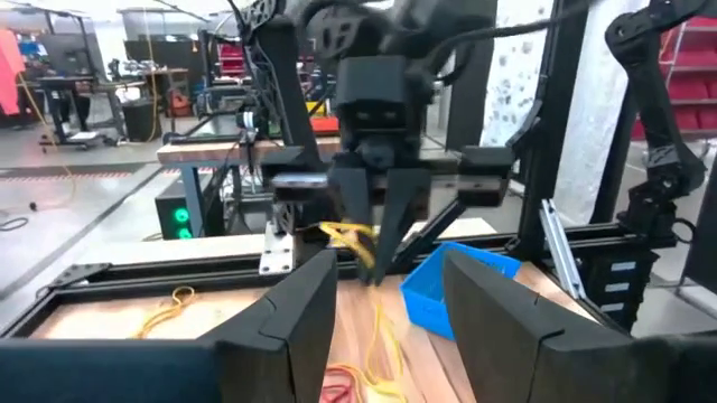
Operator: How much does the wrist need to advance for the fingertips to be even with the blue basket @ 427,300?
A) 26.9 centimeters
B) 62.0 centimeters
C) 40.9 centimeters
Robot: A
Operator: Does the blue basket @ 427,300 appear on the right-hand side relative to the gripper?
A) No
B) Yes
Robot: B
